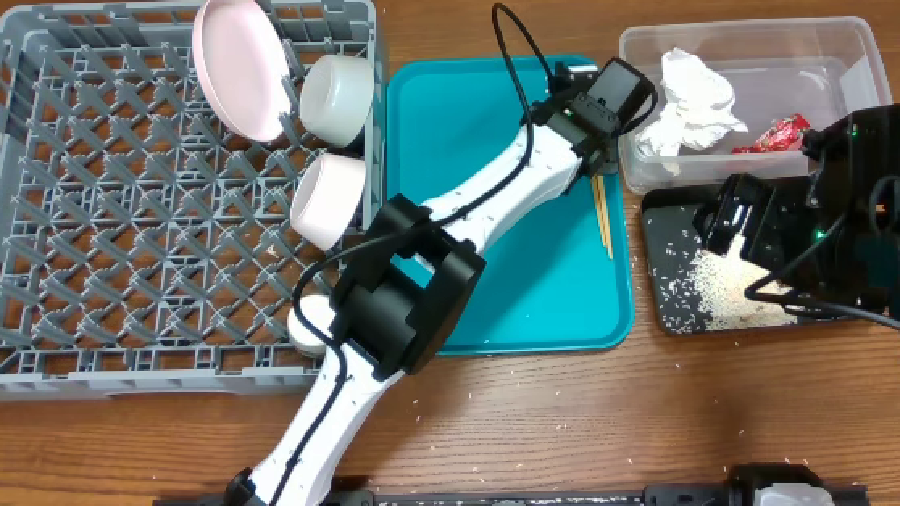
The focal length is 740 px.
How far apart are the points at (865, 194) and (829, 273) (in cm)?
6.3
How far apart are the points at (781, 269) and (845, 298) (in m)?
0.063
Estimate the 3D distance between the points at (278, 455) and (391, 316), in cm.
19.1
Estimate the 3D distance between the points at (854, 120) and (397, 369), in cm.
37.8
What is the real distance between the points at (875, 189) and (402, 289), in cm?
34.2
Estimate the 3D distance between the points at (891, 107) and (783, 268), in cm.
15.3
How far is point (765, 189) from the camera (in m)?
0.578
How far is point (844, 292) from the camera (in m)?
0.585
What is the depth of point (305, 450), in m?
0.639
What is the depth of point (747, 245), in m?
0.573
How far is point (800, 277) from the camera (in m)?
0.570
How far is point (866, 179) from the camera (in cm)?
48.6
